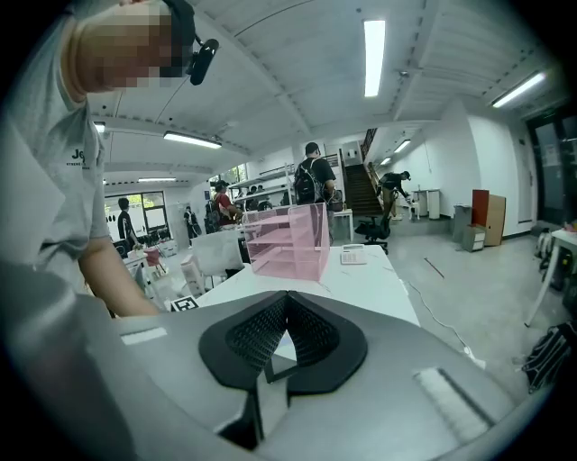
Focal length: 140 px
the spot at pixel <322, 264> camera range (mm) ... 550
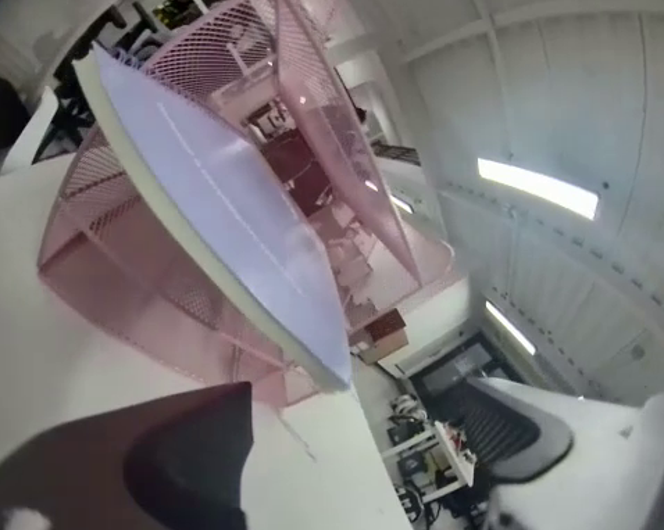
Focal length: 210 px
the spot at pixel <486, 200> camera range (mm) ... 2331
